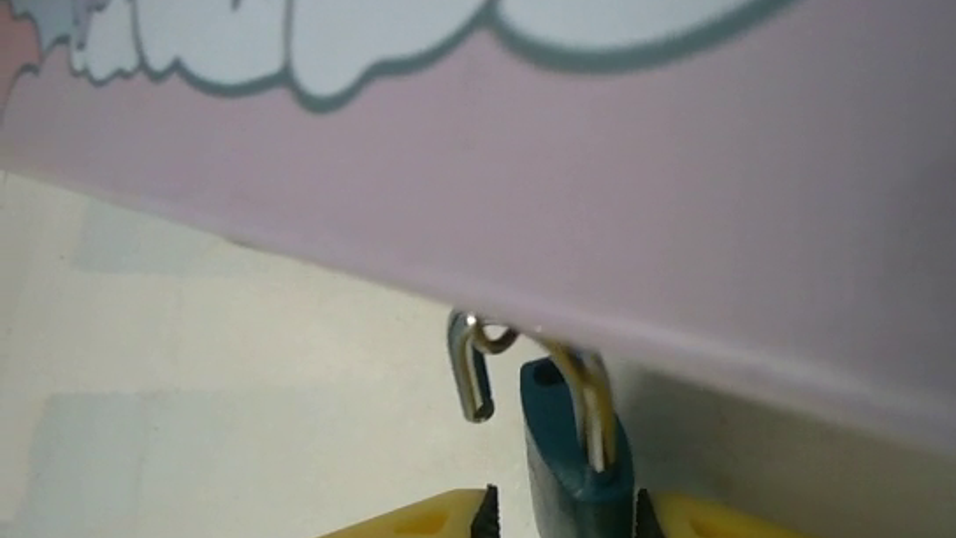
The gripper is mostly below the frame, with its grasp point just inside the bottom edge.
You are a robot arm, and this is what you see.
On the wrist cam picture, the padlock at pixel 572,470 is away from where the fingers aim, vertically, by 0.5 in up.
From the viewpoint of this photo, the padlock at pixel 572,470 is 3.4 in away.
